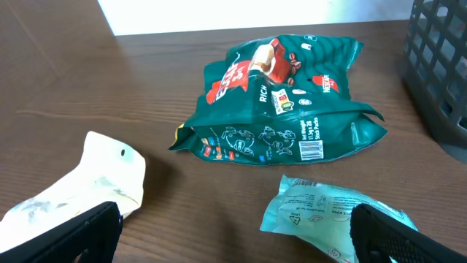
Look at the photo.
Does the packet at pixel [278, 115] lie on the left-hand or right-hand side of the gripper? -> right
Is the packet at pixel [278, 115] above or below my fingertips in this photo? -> above
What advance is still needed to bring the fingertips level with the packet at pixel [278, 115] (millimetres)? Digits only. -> 144
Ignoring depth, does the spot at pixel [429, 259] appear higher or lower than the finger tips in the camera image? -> lower
